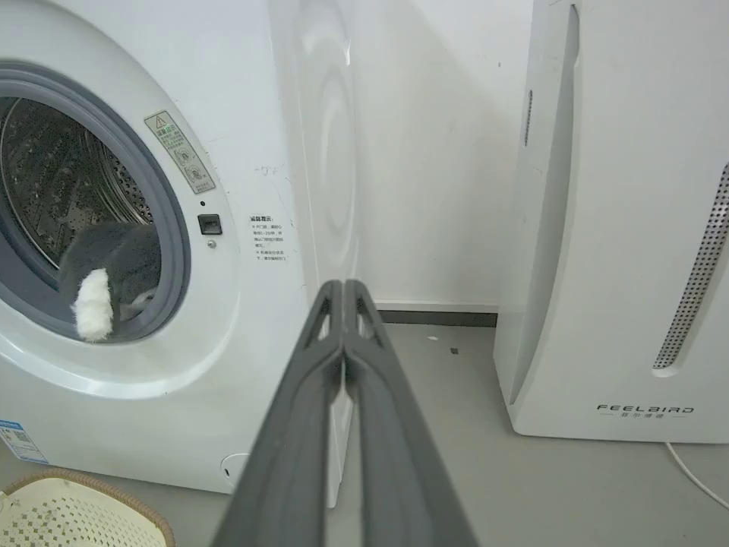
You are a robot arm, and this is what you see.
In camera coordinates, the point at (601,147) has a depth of 17.1 inches.
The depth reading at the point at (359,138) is 31.7 inches.
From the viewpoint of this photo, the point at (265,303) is 15.4 inches away.
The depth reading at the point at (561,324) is 21.7 inches.
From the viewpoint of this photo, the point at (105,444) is 22.2 inches away.
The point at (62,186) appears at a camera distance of 20.0 inches.
